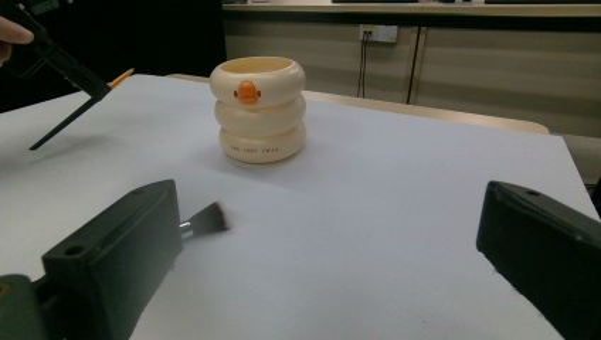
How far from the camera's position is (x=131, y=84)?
2.085 ft

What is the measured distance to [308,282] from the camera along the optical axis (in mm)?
210

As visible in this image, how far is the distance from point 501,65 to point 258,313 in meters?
1.559

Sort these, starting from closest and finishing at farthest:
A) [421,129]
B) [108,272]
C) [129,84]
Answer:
[108,272] → [421,129] → [129,84]

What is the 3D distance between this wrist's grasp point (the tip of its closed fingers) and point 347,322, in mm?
113

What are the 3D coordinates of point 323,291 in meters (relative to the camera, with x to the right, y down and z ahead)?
(0.016, 0.081, 0.204)

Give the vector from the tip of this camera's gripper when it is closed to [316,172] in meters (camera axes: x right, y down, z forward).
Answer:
(0.009, -0.003, 0.218)

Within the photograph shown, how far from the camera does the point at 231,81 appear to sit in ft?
0.979

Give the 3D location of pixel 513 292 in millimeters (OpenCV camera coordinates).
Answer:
(139, 80, 198)

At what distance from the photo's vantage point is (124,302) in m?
0.063

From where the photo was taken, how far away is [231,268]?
8.74 inches

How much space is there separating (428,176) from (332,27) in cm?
141.0

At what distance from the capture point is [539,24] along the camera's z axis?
35.88 inches

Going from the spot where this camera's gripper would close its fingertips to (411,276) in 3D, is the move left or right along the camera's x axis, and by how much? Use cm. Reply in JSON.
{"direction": "right", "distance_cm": 6.8}

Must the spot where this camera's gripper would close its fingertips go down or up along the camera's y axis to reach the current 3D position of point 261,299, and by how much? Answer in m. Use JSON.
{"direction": "down", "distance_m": 0.079}

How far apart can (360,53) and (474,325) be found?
1.524 meters

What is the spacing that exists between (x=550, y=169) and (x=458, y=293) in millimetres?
219

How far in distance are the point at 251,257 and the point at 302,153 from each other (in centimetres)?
16.4

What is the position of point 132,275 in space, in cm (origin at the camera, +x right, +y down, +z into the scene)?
(-3.6, 2.3, 6.5)

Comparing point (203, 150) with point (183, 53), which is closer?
point (203, 150)

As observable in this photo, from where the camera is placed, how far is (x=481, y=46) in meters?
1.336

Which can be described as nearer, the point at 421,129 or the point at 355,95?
the point at 421,129

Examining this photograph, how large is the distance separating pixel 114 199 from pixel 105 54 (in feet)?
3.715

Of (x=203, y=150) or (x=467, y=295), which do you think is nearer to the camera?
(x=467, y=295)

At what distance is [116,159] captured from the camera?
14.32 inches

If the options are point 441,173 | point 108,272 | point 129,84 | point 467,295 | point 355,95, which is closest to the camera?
point 108,272

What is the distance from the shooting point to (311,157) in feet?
1.169
